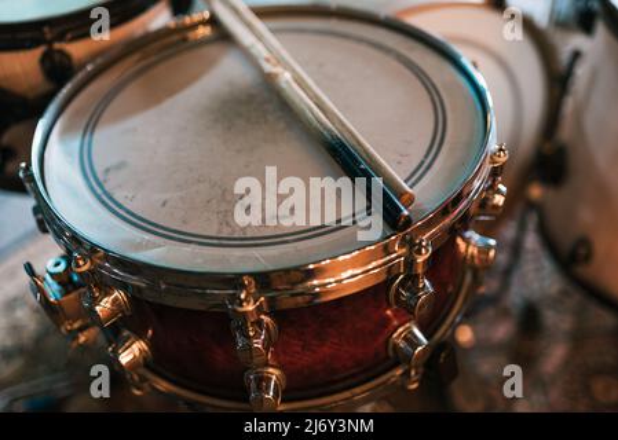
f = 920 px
How much does the drum rim at (289, 278) measure along its longest side (centimeters)? Roughly is fine.
Answer:
about 33 centimetres
How far are the red wooden drum shell at (300, 341) and the white drum head at (237, 129) from each other (centimeters)? Roughly is fine.
Answer:
about 20 centimetres
How long is the white drum head at (237, 129) in actual size (centimeters)? Roughly is fine.
Answer:
about 38 centimetres
I'm trying to figure out if the drum rim at (289, 278) or the white drum head at (237, 129) is closer to the camera. Which?
Answer:
the drum rim
